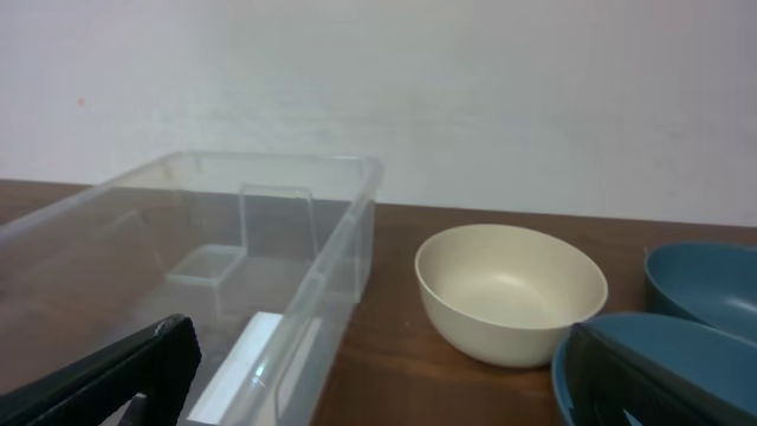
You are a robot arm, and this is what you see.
Could a parallel gripper set to 34 cm close around the white cup at (513,284)? Reply YES or NO. YES.
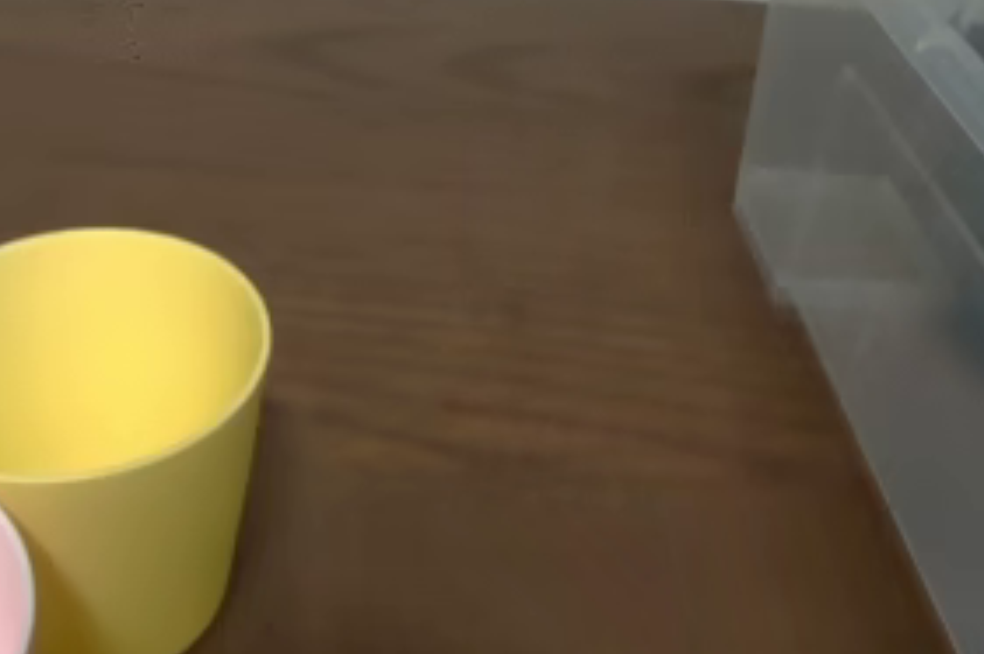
Could a parallel gripper set to 20 cm close around the yellow cup at (78,351)? Reply YES or NO. YES.
